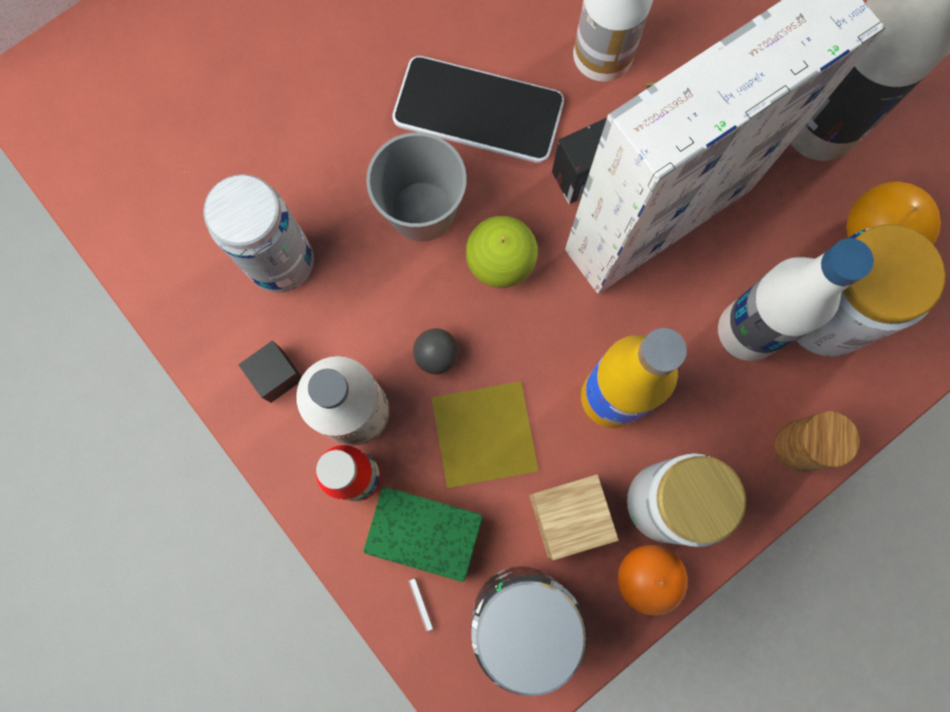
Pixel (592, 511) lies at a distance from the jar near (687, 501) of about 10.1 cm.
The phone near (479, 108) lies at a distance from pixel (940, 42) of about 40.4 cm.
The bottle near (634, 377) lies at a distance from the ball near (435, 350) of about 21.0 cm.
